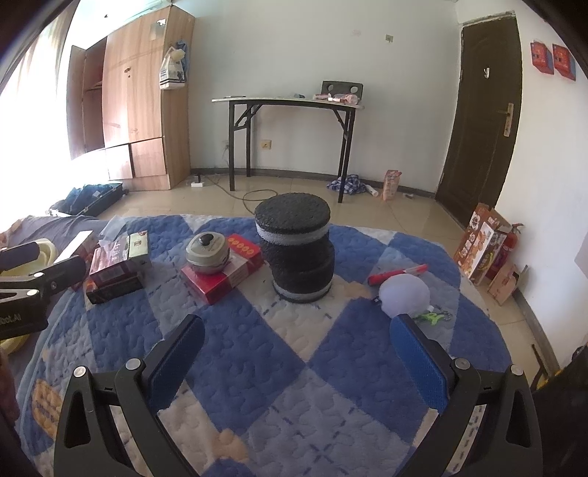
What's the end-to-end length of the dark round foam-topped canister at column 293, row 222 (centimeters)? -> About 11.0 centimeters
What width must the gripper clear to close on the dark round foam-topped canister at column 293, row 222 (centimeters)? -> About 6.1 centimeters
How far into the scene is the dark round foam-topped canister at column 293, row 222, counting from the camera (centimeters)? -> About 18.5 centimeters
